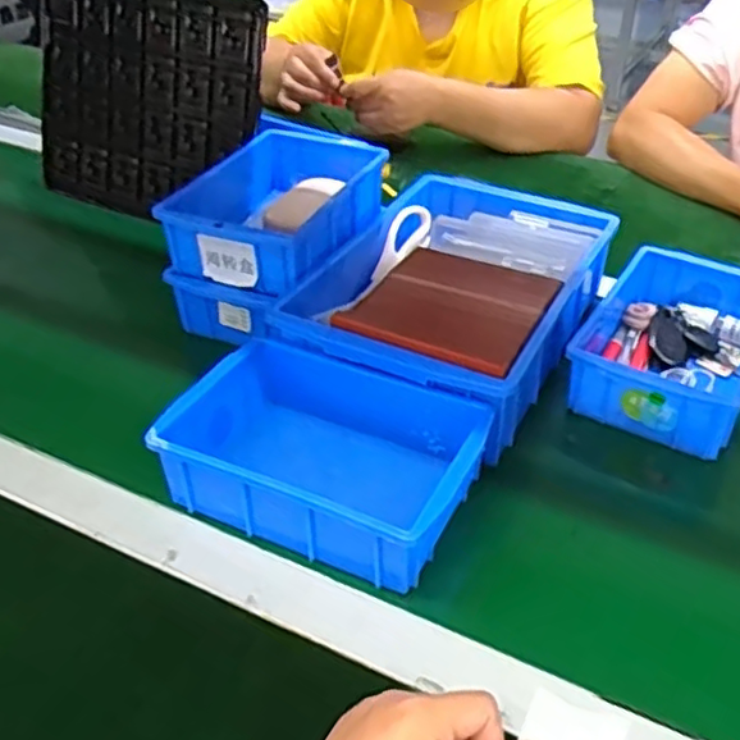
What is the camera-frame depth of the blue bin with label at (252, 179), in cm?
71.6
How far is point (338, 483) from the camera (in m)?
0.506
